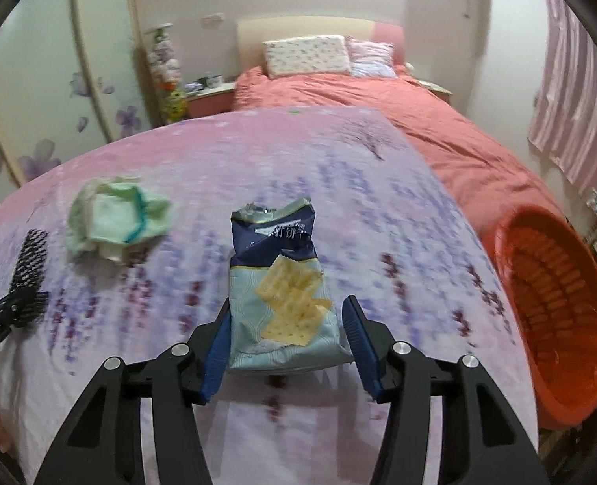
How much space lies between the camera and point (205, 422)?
0.302 ft

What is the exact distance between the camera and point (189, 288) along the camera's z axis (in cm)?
14.6

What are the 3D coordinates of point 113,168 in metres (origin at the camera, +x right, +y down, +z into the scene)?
(-0.275, -0.111, 0.273)

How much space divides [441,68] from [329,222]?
9.252 ft

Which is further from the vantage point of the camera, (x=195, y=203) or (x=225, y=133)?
(x=225, y=133)

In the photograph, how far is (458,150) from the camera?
0.808 metres

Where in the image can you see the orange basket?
(549, 301)

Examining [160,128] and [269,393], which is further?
[160,128]

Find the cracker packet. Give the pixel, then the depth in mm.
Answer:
(281,293), 107 mm

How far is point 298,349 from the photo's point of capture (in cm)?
9.2

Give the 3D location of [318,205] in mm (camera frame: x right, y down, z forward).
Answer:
(16, -30, 194)

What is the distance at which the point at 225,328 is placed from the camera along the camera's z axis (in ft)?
0.310

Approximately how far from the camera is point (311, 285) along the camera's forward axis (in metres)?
0.110

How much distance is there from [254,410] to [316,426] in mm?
31

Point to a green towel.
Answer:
(115, 226)

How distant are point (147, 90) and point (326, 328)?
2367 mm

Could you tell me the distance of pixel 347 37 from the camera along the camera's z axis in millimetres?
1462

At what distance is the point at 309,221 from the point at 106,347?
0.158 metres

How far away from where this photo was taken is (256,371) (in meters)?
0.090

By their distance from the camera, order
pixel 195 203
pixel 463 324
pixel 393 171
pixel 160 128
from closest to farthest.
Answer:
pixel 463 324
pixel 195 203
pixel 393 171
pixel 160 128
